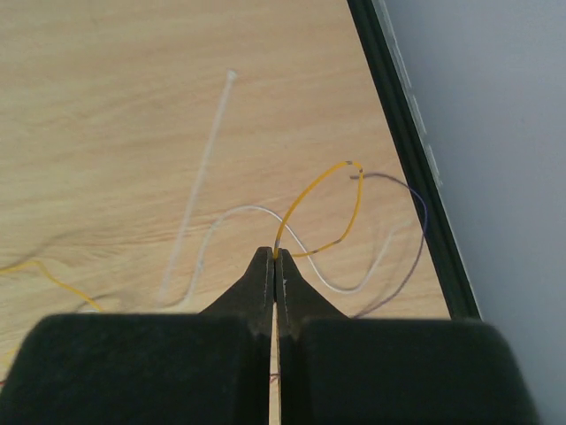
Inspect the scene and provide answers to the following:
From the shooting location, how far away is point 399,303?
35.8cm

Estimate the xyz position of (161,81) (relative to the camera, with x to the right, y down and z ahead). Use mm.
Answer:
(-117, -127, 328)

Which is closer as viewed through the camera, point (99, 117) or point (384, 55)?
point (99, 117)

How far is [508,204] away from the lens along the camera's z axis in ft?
1.174

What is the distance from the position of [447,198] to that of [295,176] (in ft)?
0.693

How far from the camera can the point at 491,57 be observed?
329mm

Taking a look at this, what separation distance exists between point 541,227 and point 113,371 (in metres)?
0.399

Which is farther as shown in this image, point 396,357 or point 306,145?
point 306,145

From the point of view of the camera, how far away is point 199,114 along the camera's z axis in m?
0.332

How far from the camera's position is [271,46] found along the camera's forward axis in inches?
14.14

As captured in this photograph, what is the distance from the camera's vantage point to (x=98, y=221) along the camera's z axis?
0.299m

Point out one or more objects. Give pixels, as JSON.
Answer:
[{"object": "yellow wire", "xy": [332, 169]}, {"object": "pale zip tie", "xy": [200, 176]}, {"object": "purple wire", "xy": [425, 216]}, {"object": "white wire", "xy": [251, 206]}]

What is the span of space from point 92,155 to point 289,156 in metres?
0.181

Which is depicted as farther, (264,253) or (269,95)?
(269,95)

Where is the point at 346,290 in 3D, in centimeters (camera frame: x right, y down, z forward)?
(6.1, 7.6, 34.6)

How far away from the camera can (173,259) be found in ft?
1.019

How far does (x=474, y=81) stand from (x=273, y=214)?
24.8 cm

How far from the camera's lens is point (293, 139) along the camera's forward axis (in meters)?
0.352
